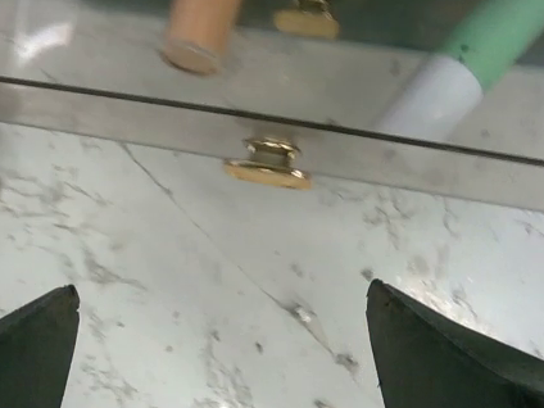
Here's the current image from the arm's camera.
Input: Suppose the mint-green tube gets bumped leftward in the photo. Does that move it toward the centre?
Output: yes
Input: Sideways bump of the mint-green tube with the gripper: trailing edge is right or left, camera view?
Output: left
